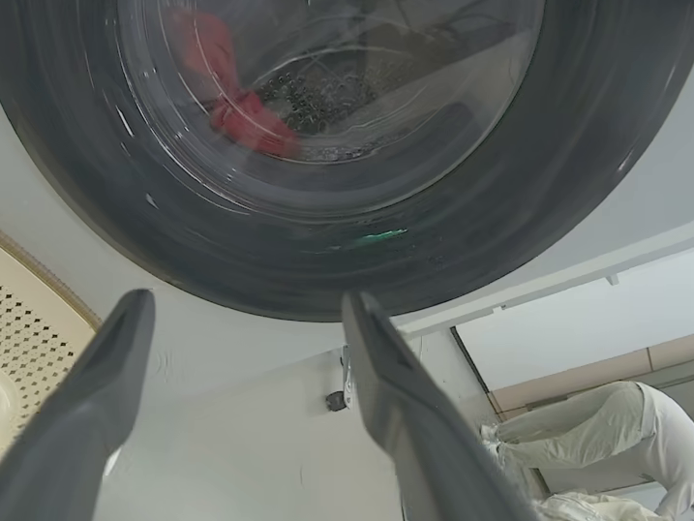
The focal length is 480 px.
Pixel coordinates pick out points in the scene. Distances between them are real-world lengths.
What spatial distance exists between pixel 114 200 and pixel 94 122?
0.199 feet

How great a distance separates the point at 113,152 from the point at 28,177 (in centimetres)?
10.3

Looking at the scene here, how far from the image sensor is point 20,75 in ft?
0.903

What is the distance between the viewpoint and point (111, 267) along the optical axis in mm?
437

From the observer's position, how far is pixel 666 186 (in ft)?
1.256

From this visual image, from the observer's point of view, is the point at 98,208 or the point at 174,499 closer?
the point at 98,208

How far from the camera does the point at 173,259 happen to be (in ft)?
1.247

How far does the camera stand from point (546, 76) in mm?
323

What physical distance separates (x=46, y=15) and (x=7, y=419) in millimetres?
342

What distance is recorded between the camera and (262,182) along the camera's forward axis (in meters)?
0.392

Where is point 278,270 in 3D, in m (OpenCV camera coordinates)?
(-0.057, 0.008, 0.394)

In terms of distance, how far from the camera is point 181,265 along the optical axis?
1.261 feet

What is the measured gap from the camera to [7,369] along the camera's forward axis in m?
0.404

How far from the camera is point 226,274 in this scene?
393mm

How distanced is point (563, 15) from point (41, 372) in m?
0.492

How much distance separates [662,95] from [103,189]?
1.200 ft

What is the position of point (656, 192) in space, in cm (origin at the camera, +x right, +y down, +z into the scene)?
(22.2, -5.1, 38.5)

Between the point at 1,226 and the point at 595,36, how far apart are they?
484 mm

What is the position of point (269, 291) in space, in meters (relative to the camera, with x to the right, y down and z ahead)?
(-0.064, 0.026, 0.397)
